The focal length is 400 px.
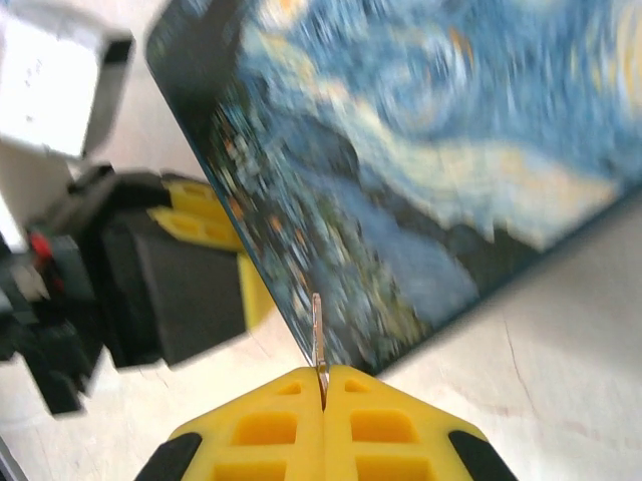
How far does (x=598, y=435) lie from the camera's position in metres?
0.131

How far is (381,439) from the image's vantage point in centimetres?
7.2

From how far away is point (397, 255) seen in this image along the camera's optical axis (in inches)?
4.24

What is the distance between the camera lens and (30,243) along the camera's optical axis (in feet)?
0.440

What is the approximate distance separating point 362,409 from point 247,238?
7.9 cm

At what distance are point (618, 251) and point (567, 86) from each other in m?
0.077

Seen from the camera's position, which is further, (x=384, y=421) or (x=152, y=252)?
(x=152, y=252)

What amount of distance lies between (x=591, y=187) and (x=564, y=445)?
10.1 centimetres

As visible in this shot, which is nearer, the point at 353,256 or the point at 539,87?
the point at 539,87

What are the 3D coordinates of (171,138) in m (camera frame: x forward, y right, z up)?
(0.277, -0.103, 0.073)

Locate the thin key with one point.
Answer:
[318,337]

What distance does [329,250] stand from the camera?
0.119 meters

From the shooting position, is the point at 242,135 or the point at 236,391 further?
the point at 236,391

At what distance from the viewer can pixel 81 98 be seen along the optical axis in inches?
4.64

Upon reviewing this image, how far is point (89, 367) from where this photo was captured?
132mm

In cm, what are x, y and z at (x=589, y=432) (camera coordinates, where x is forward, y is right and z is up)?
(13.2, 9.3, -6.5)

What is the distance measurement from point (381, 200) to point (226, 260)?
0.061 m

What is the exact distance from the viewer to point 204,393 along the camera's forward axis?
0.232 meters
